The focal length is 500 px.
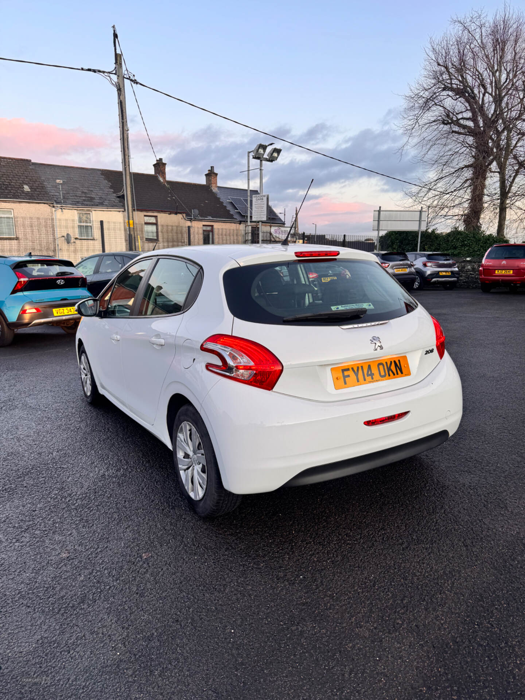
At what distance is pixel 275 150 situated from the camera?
82.8 feet

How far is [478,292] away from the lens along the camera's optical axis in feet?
65.5

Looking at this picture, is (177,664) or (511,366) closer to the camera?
(177,664)

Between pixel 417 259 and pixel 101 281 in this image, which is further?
pixel 417 259

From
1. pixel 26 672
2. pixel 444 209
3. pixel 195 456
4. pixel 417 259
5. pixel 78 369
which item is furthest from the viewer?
pixel 444 209

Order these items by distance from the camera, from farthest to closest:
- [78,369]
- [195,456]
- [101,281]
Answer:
[101,281], [78,369], [195,456]

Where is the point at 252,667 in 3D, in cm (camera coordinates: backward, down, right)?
(-200, 126, -4)

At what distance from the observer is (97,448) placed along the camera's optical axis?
426 centimetres

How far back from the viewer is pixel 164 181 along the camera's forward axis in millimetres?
39625

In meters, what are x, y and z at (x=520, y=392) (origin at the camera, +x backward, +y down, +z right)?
(-5.73, 0.48, 2.94)

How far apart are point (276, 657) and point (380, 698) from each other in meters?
0.43

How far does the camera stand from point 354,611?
7.52 feet

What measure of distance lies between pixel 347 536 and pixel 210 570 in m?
0.81

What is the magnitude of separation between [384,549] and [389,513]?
0.40 m

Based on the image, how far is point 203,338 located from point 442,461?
86.2 inches

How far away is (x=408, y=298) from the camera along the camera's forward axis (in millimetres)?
3430

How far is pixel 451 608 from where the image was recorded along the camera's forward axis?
2285mm

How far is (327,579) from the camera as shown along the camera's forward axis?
99.2 inches

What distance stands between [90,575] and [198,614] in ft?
2.17

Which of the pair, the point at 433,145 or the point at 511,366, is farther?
the point at 433,145

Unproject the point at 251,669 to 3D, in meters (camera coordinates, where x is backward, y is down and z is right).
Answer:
(-1.99, 1.26, -0.04)

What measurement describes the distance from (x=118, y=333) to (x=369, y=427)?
2.29m

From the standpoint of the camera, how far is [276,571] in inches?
102
